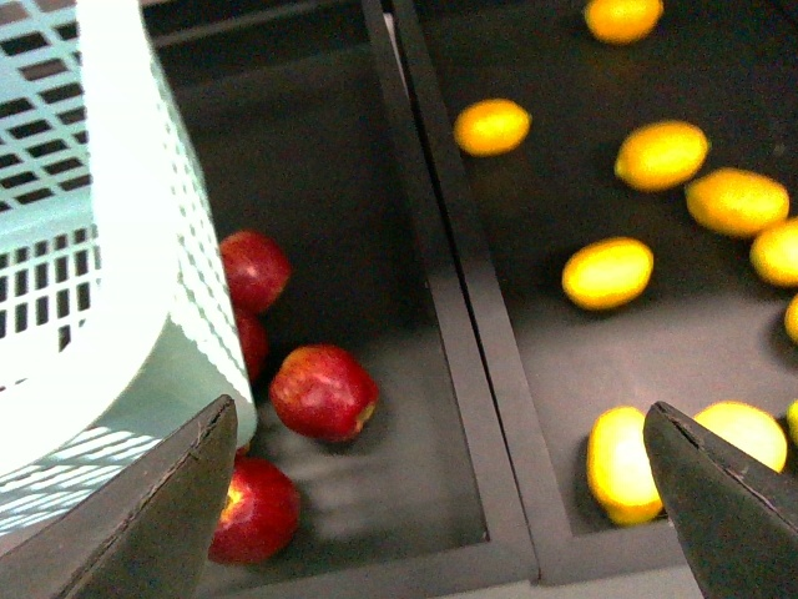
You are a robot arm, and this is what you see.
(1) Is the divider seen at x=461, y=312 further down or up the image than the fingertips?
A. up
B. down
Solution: A
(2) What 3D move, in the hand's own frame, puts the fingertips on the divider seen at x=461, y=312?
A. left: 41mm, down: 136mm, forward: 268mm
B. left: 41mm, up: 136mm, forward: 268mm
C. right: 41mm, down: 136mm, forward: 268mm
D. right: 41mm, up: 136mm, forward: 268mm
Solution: C
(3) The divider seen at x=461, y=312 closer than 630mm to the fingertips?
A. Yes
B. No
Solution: A
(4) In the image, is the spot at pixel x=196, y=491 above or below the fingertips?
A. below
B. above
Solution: A
